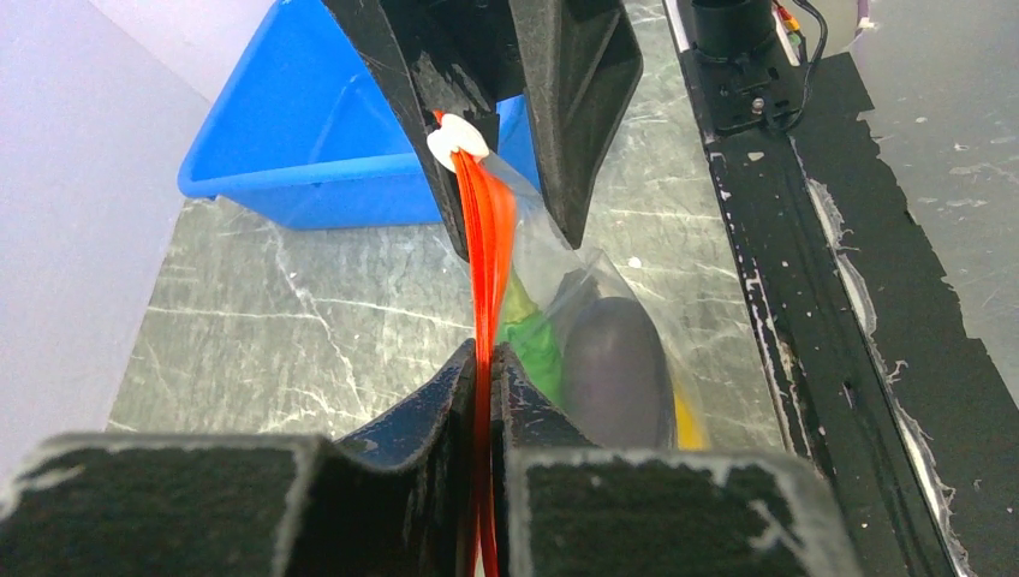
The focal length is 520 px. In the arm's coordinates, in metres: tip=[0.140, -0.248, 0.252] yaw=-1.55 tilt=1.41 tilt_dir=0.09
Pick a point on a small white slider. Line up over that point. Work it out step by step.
Small white slider: at (458, 137)
Spot straight below the gripper: (652, 482)
Offset right in the picture ≈ 0.004 m
Offset up in the picture ≈ 0.056 m
Picture right, in the arm's axes = (cos(yaw), sin(yaw)) = (cos(-1.55), sin(-1.55)) = (0.021, -1.000)
Picture up, in the arm's axes = (-sin(yaw), cos(yaw)) = (1.000, 0.021)
Move = offset right × picture right + offset up × picture up = 0.004 × (0.021, -1.000) + 0.056 × (1.000, 0.021) = (0.056, -0.003) m
Target = tip + move = (0.140, -0.248) + (0.056, -0.003) = (0.196, -0.251) m
Length of the move = √(0.056² + (-0.003)²) = 0.056 m
Lined up before the move (within 0.02 m)? 0.056 ≥ 0.02, so no
